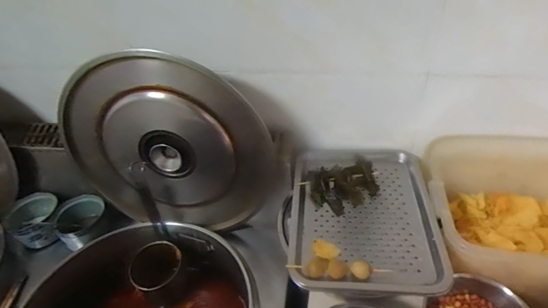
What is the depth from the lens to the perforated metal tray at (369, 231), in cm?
71.6
